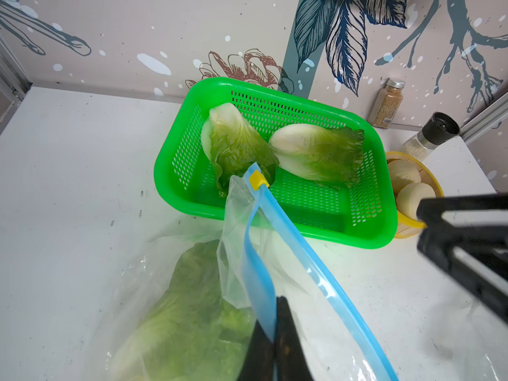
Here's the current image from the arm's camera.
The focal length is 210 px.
the yellow bowl at (410, 226) lateral offset from jaws: right: 26.2cm
the yellow bowl at (410, 226) approach-axis distance ahead of gripper: 26.2cm
required lateral move for the green basket at (351, 217): right
